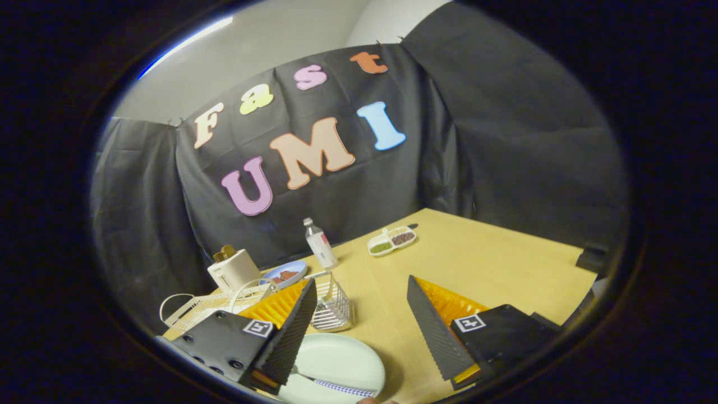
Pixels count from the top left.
Camera distance of pixel (334, 301) in inches? Digits only.
Answer:
9.5
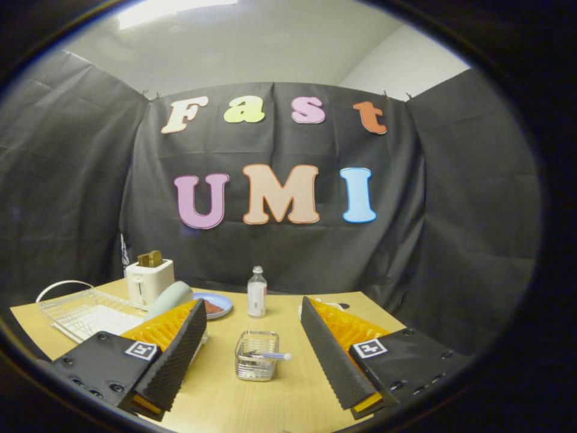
Camera distance of pixel (288, 236) in inches? Digits only.
Answer:
35.3
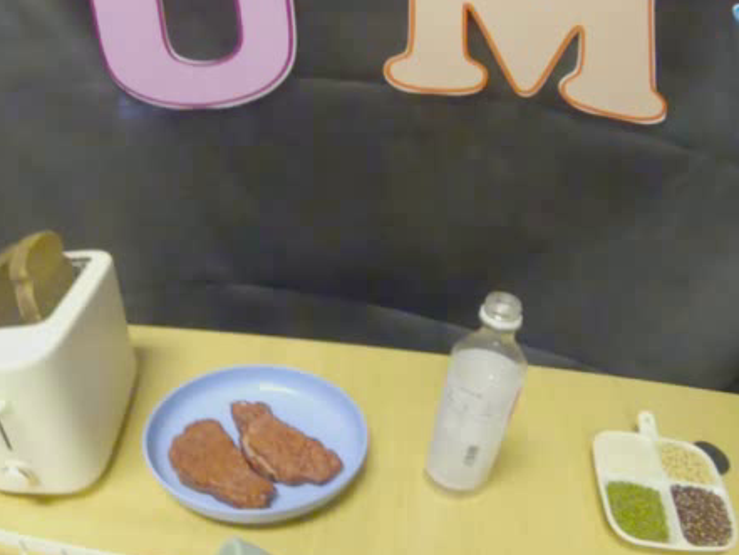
Camera distance of pixel (32, 361) in inches? Digits only.
Answer:
12.8
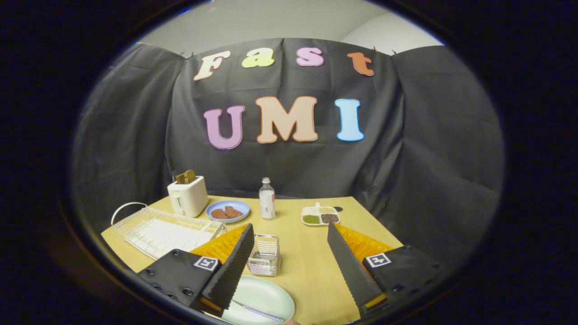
Camera distance of pixel (407, 103) in inches? Digits only.
Answer:
25.2
